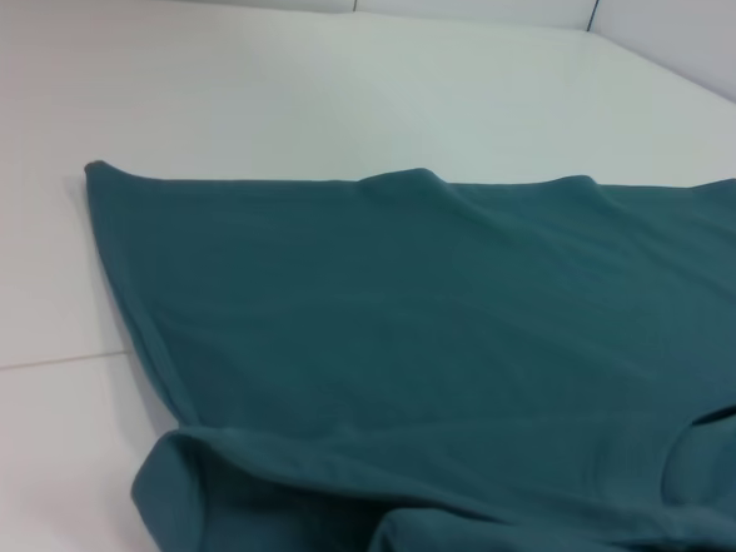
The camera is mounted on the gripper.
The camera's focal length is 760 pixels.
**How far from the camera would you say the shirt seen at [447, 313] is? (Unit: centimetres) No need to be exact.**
41 centimetres.

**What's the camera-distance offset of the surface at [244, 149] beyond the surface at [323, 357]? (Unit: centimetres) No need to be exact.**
18 centimetres.

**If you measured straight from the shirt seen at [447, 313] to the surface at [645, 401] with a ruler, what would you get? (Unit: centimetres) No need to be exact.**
11 centimetres.

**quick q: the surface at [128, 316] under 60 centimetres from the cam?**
Yes.

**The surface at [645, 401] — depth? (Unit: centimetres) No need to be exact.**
38 centimetres.

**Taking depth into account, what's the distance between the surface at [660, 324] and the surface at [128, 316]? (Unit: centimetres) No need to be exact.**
29 centimetres.

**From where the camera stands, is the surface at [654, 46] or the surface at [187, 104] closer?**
The surface at [187, 104].

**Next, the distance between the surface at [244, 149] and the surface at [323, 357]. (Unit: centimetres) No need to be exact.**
23 centimetres.

